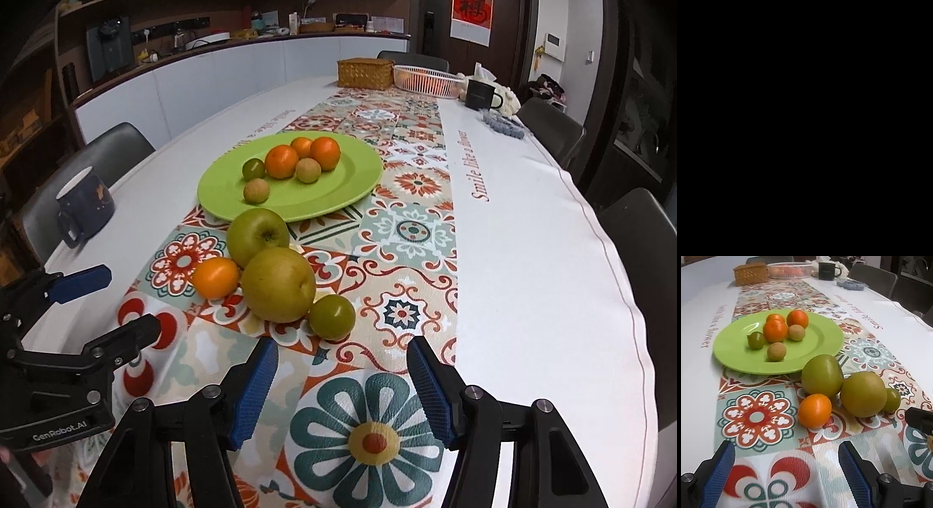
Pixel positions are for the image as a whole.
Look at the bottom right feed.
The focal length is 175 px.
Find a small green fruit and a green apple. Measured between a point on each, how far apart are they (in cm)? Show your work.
Small green fruit: pixel (892, 400), depth ≈ 17.4 cm
Green apple: pixel (822, 375), depth ≈ 17.6 cm
Difference in the image plane ≈ 8.9 cm
Depth difference = 17.6 − 17.4 = 0.2 cm
Straight-line distance = √(difference in the image plane² + depth difference²) = √(8.9² + 0.2²) = 8.9 cm
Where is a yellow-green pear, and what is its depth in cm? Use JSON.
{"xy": [863, 394], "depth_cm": 15.9}
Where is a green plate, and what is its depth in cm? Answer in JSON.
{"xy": [737, 353], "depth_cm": 26.5}
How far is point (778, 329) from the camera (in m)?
0.265
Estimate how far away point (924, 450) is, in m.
0.149
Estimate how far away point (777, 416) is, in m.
0.195
